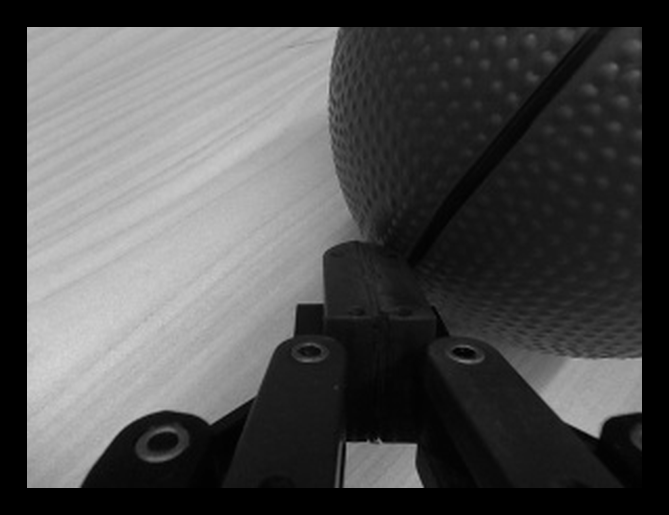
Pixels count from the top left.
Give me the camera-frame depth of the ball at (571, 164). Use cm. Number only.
8.0
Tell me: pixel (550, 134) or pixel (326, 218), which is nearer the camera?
pixel (550, 134)
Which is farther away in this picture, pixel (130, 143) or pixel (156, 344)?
pixel (130, 143)
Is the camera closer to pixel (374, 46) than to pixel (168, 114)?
yes
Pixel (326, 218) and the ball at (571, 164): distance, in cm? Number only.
9.7
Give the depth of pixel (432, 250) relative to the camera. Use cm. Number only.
8.8
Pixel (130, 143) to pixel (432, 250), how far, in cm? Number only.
13.8
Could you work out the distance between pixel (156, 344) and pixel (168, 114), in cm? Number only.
9.8
